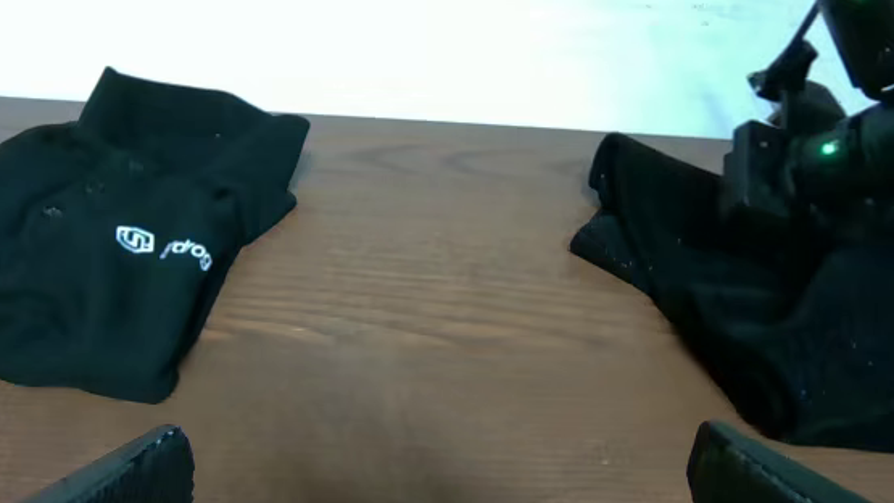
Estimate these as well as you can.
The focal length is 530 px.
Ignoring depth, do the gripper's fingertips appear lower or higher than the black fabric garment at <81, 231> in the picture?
lower
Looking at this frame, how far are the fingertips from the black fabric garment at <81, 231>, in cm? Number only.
32.1
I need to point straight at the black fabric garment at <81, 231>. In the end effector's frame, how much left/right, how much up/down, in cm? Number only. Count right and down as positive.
(-21.9, 5.1)
